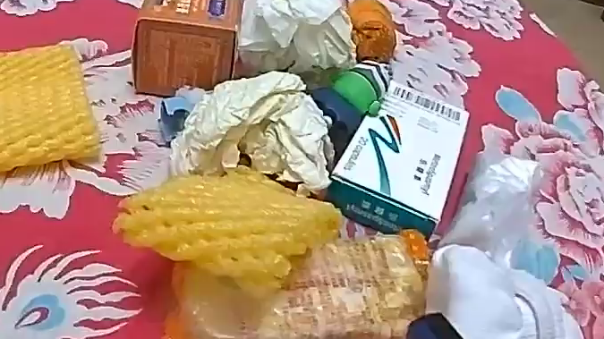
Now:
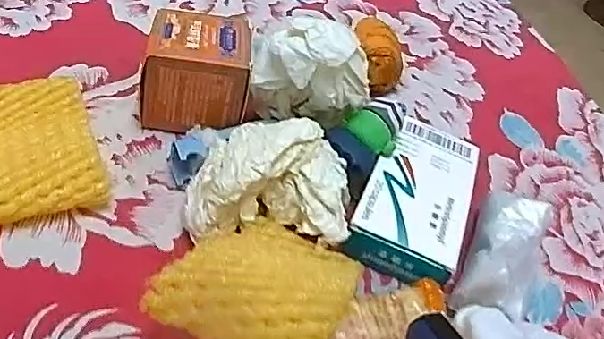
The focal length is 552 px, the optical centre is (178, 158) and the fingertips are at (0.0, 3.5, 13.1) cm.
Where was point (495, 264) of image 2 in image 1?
[479, 212]
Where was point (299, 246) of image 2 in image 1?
[279, 192]
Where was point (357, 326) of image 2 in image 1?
[333, 266]
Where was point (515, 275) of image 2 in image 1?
[502, 226]
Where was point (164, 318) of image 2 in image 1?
[134, 239]
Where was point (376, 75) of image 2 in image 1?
[366, 47]
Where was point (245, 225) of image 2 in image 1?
[227, 173]
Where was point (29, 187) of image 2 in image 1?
[22, 138]
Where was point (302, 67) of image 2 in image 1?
[284, 27]
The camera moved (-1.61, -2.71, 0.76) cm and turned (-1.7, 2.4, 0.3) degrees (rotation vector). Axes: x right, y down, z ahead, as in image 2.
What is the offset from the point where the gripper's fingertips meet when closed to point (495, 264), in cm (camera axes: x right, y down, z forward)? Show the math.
Same point in image 1: (479, 212)
Lens distortion: too large to triangulate
Estimated depth ≈ 19.3 cm
Right of the camera ≈ 12.7 cm
Down from the camera ≈ 4.3 cm
Offset = (right, down, depth) − fingertips = (12.7, 4.3, 19.3) − (0.0, 3.5, 13.1) = (12.7, 0.8, 6.2) cm
Between the fingers? no
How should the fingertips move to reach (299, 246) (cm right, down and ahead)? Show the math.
Same point in image 1: (279, 192)
Lens distortion: small
Without the rotation = (279, 192) rotated by (1.7, -2.4, -0.3) degrees = (255, 175)
Parallax in y = 175 − 246 = -71 px
Pixels from centre = 175 − 158 = 17 px
Depth = (focal length × move down − pixels from centre × move ahead) / parallax = (552 × (-2.71) − 17 × 0.76) / (-71) = (-1495.92 − 12.92) / (-71) = -1508.84 / (-71) = 21.3 cm
Right of the camera ≈ 4.8 cm
Down from the camera ≈ 3.5 cm
Offset = (right, down, depth) − fingertips = (4.8, 3.5, 21.3) − (0.0, 3.5, 13.1) = (4.8, 0.0, 8.2) cm
Between the fingers? no
